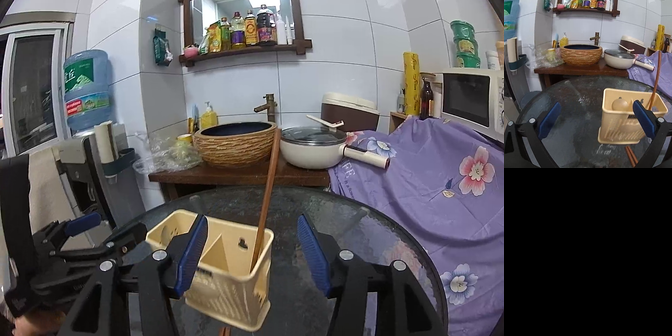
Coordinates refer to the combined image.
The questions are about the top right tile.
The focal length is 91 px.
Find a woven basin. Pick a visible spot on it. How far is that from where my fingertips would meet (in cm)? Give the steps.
Where the fingertips would meet: pixel (596, 99), depth ≈ 13.1 cm
Woven basin: pixel (581, 55), depth ≈ 65.6 cm
Ahead = object depth - fingertip depth = 65.6 - 13.1 = 52.5 cm
Right of the fingertips ≈ -11.2 cm
Down from the fingertips ≈ -18.7 cm
Total distance = √(ahead² + right² + down²) = √(52.5² + (-11.2)² + (-18.7)²) = 56.8 cm
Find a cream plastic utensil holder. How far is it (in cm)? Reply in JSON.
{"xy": [628, 125], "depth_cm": 15.8}
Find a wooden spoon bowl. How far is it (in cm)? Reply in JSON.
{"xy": [620, 104], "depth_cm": 20.8}
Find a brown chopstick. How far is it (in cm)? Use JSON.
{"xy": [655, 82], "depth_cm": 19.5}
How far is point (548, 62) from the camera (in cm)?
69.0
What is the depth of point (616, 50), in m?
0.84
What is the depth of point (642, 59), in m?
0.73
